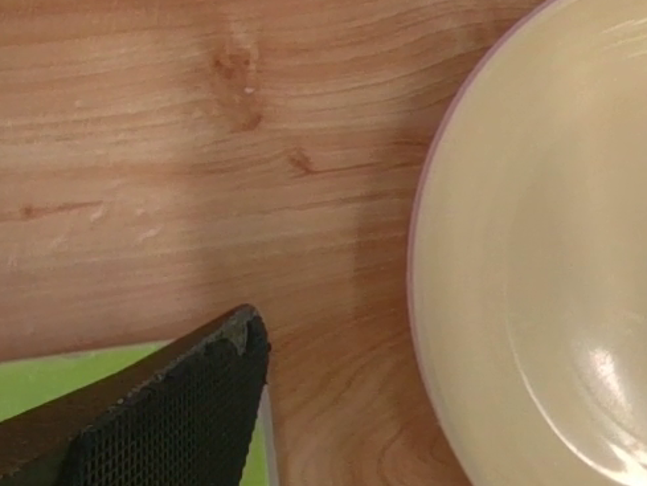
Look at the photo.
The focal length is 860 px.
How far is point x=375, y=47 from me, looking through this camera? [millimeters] 272 millimeters from the camera.
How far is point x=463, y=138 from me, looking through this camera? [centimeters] It's about 24.5 centimeters away.
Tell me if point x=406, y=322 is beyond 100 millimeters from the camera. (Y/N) Y
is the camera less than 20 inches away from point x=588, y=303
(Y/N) Y
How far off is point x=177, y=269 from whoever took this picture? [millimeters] Maybe 264 millimeters.
